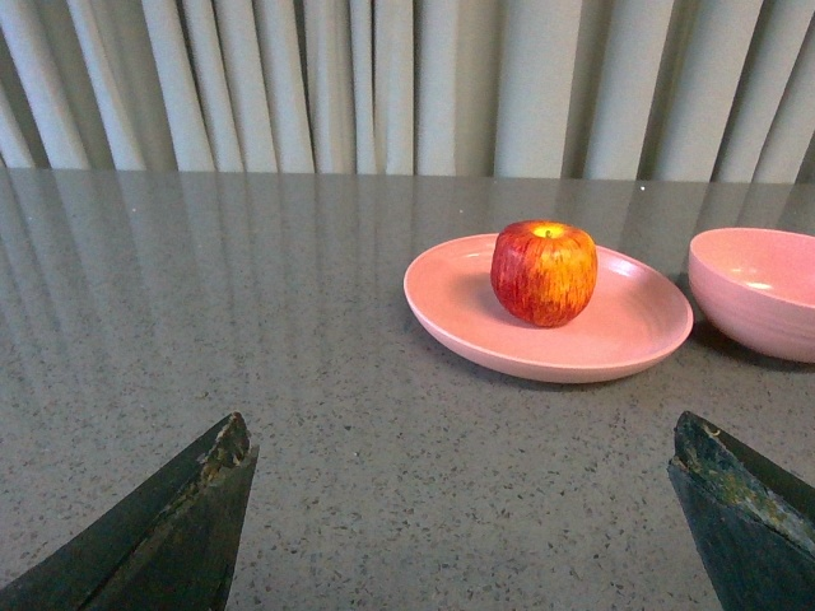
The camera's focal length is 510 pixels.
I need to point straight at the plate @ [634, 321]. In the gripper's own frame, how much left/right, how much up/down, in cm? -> Right 15.1 centimeters and down 11.4 centimeters
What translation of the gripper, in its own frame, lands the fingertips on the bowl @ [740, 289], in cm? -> Right 18.5 centimeters, down 6.5 centimeters and forward 18.3 centimeters
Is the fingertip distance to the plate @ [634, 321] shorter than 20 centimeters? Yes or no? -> No
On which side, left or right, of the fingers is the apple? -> Right
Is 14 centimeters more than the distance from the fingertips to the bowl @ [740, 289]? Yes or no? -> No
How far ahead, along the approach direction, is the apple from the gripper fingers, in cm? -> 21.3 centimeters
